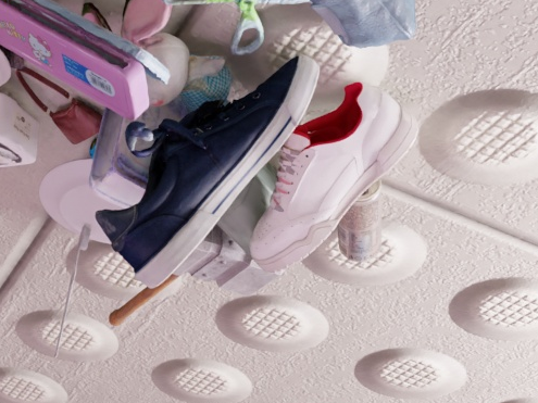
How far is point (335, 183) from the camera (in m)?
1.03
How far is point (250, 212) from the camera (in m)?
1.14
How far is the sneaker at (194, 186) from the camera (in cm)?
99.4
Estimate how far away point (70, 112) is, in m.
1.14
